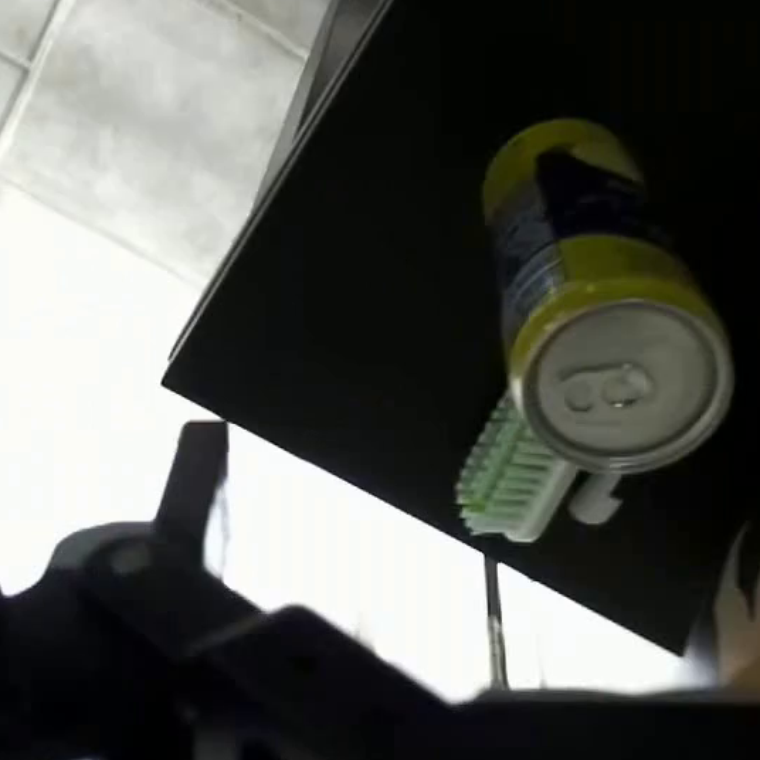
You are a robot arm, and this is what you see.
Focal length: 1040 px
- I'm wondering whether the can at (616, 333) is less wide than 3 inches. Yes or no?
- yes
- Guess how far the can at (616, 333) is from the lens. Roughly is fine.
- around 10 inches
